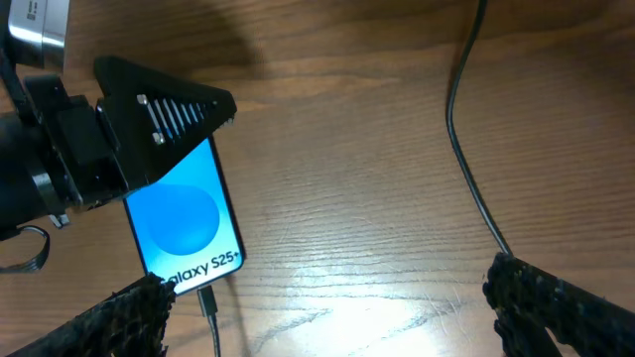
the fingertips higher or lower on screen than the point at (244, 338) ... higher
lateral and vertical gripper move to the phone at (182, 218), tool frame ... left: 117 mm, down: 78 mm
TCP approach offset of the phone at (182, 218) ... 167 mm
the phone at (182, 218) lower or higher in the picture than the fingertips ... higher
